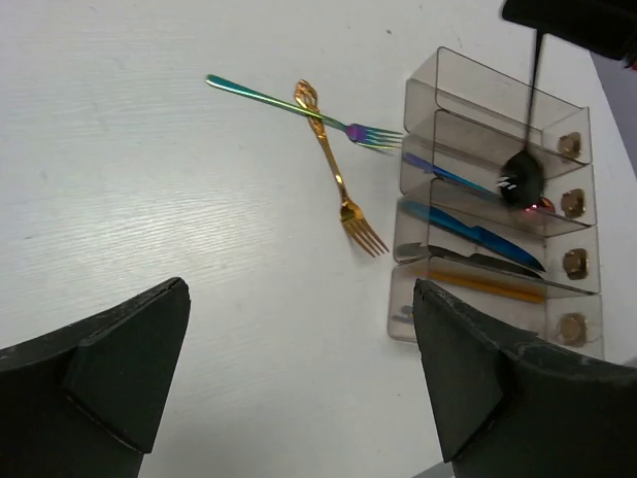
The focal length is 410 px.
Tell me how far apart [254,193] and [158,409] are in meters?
0.28

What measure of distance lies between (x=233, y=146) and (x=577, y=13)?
283 millimetres

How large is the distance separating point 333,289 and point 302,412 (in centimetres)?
11.6

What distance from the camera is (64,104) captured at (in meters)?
0.34

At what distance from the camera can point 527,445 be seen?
0.07 metres

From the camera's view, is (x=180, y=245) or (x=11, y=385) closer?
(x=11, y=385)

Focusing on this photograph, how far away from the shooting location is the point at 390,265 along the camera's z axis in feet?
1.40

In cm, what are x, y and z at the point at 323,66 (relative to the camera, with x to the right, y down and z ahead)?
(0.5, -19.1, 44.9)

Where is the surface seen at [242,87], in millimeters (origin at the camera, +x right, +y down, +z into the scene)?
(-76, -153, 405)

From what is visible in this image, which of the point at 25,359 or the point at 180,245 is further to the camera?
the point at 180,245

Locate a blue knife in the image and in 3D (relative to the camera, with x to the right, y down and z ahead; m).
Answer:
(471, 231), at (0.178, -0.009, 0.472)

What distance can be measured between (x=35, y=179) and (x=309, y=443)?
0.32m

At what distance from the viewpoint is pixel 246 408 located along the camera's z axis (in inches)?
13.53

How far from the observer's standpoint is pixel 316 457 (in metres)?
0.36

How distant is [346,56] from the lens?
0.47m

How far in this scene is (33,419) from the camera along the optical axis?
0.224ft

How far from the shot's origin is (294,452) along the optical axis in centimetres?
35.1

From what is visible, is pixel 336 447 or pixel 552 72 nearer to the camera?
pixel 336 447
